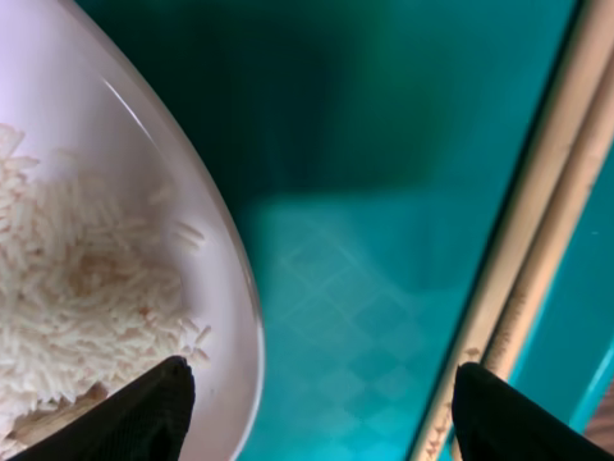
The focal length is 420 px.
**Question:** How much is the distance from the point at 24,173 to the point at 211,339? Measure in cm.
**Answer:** 5.5 cm

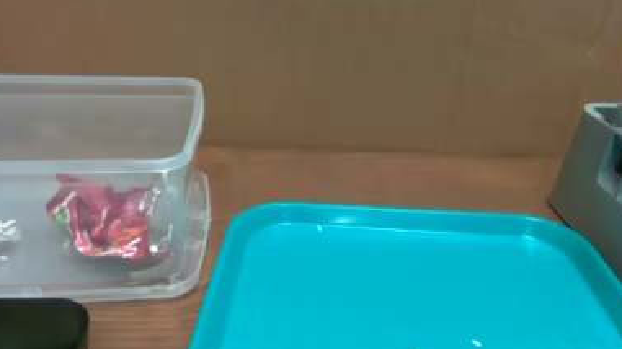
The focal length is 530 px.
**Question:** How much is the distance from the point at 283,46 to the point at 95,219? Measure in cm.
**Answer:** 30.1 cm

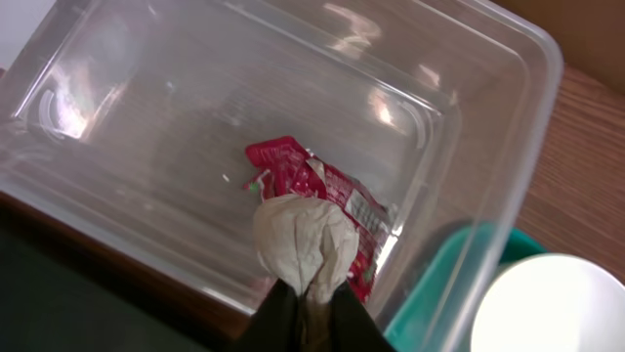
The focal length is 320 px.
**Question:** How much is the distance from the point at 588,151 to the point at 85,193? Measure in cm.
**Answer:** 42.3 cm

